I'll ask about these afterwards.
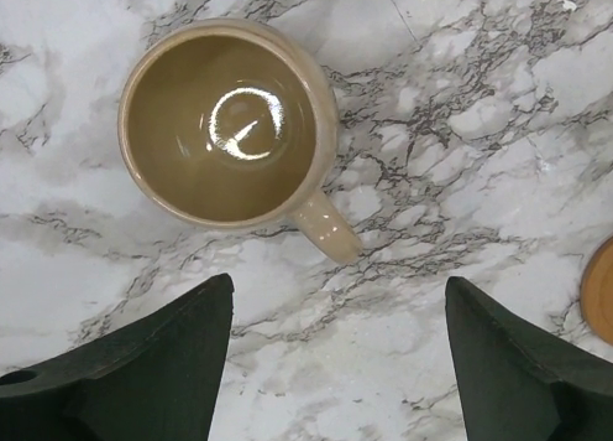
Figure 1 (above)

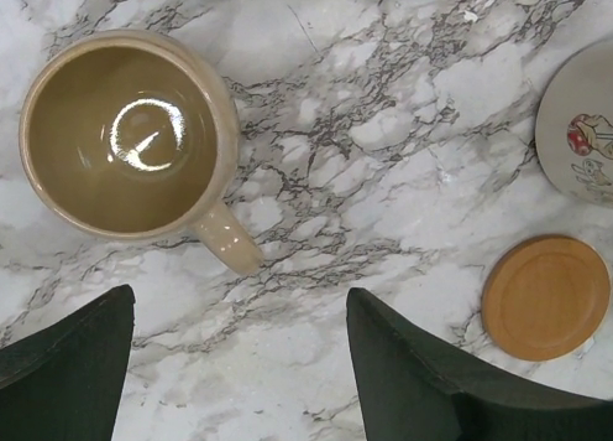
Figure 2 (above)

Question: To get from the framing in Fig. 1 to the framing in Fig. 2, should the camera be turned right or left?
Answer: right

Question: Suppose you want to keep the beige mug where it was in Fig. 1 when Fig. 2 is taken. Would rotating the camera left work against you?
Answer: no

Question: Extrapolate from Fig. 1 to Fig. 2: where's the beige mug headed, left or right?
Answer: left

